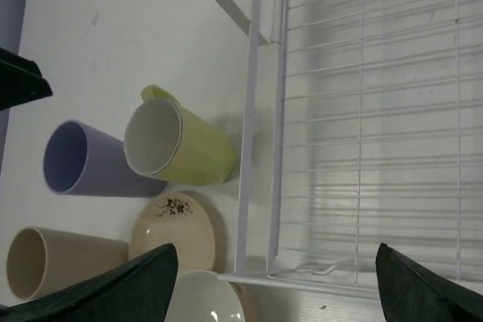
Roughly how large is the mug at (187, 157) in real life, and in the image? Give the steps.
True span ~ 12.3 cm
Edge pixels: (131, 117), (222, 182)
Apparent span = sqrt((222 - 131)**2 + (182 - 117)**2) = 112 px
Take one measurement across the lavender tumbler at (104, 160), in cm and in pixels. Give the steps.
True span ~ 7.4 cm
Edge pixels: (103, 196), (106, 134)
Apparent span = sqrt((106 - 103)**2 + (196 - 134)**2) = 62 px
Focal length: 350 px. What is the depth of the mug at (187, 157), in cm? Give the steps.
Distance = focal length * true span / apparent span = 350 * 12.3 / 112 = 38.4 cm
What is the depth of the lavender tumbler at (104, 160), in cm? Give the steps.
Distance = focal length * true span / apparent span = 350 * 7.4 / 62 = 41.8 cm
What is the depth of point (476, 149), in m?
0.32
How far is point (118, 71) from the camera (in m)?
0.57
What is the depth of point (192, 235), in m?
0.46
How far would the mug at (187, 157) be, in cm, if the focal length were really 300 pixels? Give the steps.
Distance = focal length * true span / apparent span = 300 * 12.3 / 112 = 32.9 cm
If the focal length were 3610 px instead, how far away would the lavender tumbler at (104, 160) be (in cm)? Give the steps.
Distance = focal length * true span / apparent span = 3610 * 7.4 / 62 = 430.9 cm
